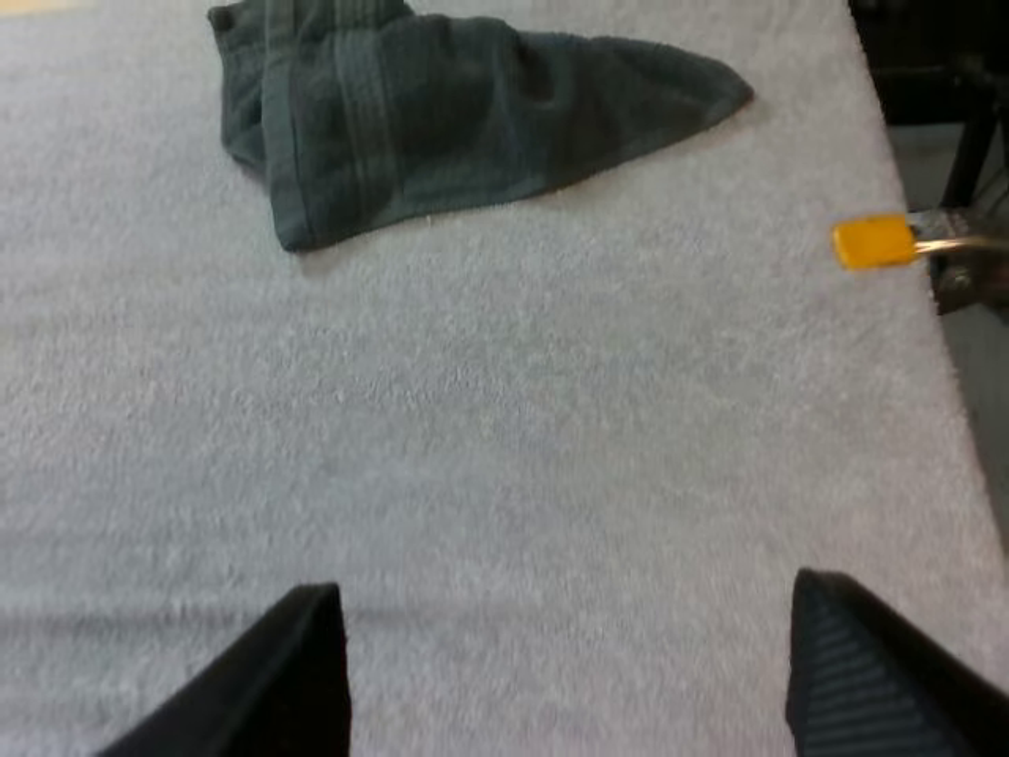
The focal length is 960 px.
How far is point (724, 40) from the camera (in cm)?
57.5
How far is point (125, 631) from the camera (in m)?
0.425
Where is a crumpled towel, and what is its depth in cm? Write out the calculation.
Pixel: (442, 111)
Edge pixels: (222, 131), (741, 77)
Size in pixels = √((741 - 222)² + (131 - 77)²) = 522 px
True size ≈ 29.3 cm
Distance from the camera = focal length × true size / size in pixels = 960 × 29.3 / 522 = 53.9 cm
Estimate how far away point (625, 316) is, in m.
0.482
